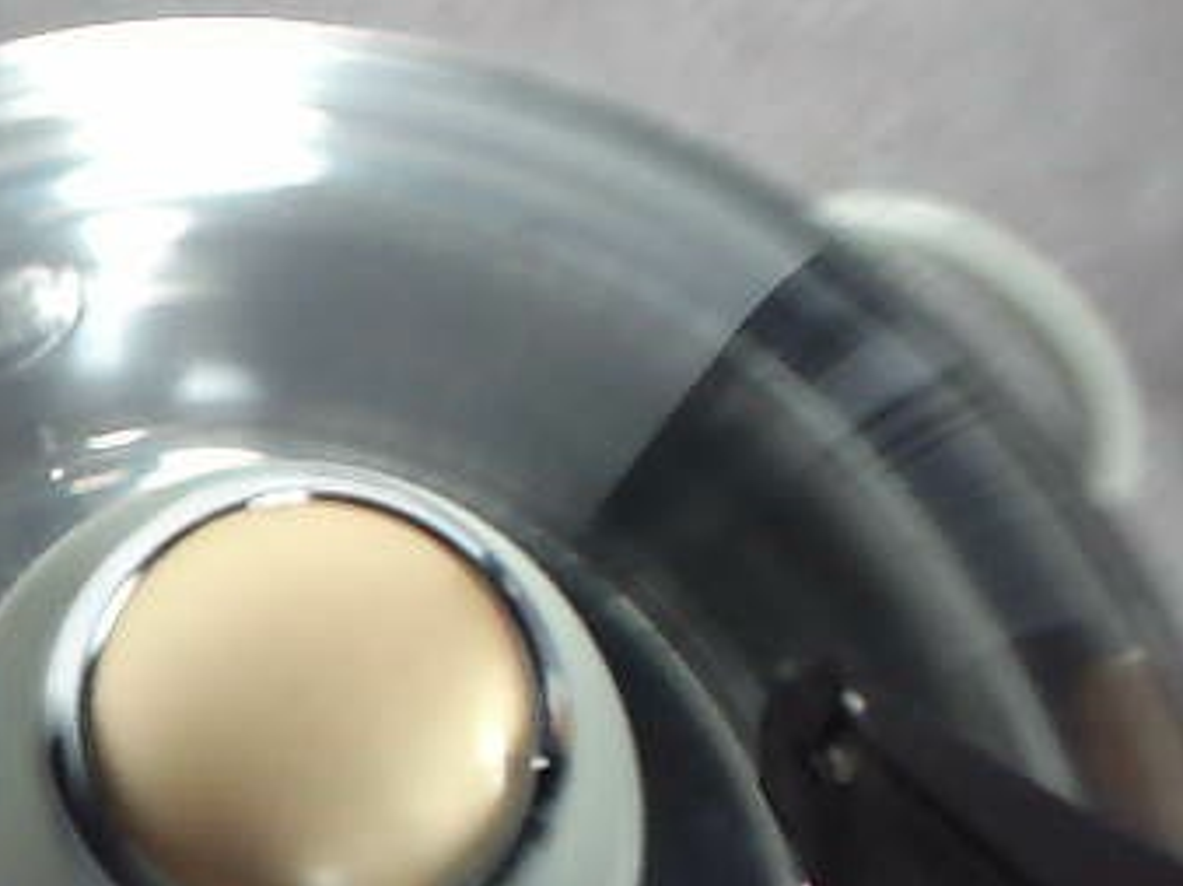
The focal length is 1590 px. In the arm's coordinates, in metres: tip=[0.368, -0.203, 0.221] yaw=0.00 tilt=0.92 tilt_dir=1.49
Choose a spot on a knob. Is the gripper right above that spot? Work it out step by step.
Knob: at (313, 754)
Going straight down, the gripper lands at: (371, 735)
Error right in the picture ≈ -0.005 m
Error up in the picture ≈ -0.002 m
Picture right, in the arm's axes = (cos(yaw), sin(yaw)) = (cos(0.00), sin(0.00)) = (1.000, 0.000)
Picture up, in the arm's axes = (-sin(yaw), cos(yaw)) = (0.000, 1.000)
Move = error right × picture right + error up × picture up = -0.005 × (1.000, 0.000) + (-0.002) × (0.000, 1.000) = (-0.005, -0.002) m
Goal = tip + move = (0.368, -0.203) + (-0.005, -0.002) = (0.363, -0.205) m
Length of the move = √((-0.005)² + (-0.002)²) = 0.005 m
Lined up (within 0.02 m)? 0.005 < 0.02, so yes
